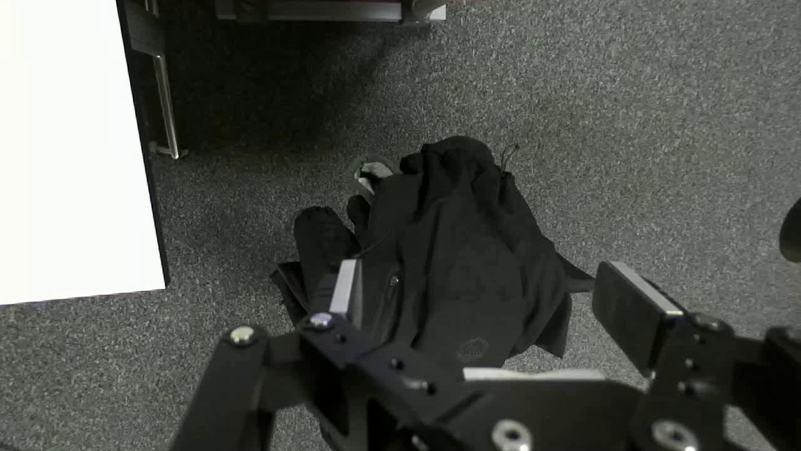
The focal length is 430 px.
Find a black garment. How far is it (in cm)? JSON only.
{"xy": [468, 279], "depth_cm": 59.9}
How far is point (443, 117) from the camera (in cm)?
136.1
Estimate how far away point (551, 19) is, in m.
1.35
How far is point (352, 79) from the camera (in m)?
1.26
